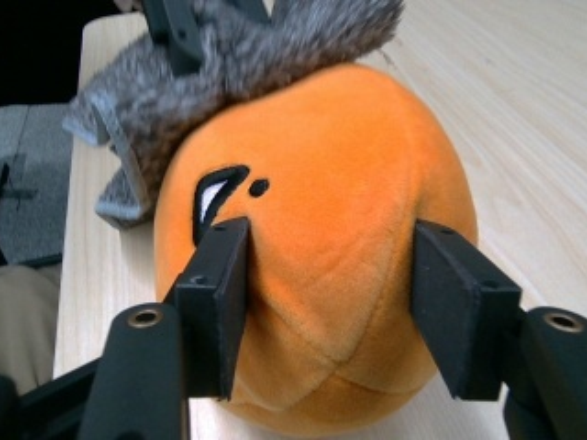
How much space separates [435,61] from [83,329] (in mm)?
335

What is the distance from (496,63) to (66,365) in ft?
1.248

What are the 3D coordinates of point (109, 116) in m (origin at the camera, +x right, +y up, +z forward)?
(-0.065, 0.036, 0.139)

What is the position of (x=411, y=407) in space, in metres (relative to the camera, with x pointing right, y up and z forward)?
(0.049, -0.077, 0.164)

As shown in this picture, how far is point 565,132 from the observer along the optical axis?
277 mm

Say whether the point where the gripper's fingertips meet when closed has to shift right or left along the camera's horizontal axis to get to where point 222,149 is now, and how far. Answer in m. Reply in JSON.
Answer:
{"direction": "left", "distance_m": 0.030}

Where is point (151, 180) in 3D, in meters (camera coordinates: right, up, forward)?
(-0.054, 0.015, 0.152)

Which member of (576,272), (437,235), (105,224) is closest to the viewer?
(437,235)

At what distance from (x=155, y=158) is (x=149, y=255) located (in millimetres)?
88

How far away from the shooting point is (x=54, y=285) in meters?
0.301

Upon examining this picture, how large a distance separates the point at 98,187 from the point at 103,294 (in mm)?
83

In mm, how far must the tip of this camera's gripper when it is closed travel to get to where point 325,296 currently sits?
26

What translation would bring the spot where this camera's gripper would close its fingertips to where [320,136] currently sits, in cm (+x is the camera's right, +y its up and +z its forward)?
(0.0, 3.1, 0.6)

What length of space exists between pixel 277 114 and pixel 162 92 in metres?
0.042

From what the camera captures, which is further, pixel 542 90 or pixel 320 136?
pixel 542 90

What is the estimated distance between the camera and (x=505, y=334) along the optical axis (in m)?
0.070

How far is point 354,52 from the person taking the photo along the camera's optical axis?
0.148 meters

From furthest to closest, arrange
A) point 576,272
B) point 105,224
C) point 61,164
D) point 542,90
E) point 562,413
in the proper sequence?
point 61,164, point 542,90, point 105,224, point 576,272, point 562,413

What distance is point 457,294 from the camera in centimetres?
7.4

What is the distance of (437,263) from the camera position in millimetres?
83

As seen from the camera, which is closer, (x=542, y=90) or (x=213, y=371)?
(x=213, y=371)

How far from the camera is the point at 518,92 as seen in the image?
312 mm

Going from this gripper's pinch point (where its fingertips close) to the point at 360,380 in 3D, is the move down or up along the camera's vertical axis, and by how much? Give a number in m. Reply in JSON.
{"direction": "down", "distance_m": 0.030}

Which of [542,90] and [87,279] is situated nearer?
[87,279]

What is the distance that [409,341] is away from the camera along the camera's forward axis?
3.79 inches

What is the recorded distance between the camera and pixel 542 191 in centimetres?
24.2

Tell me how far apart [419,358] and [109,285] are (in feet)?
0.547
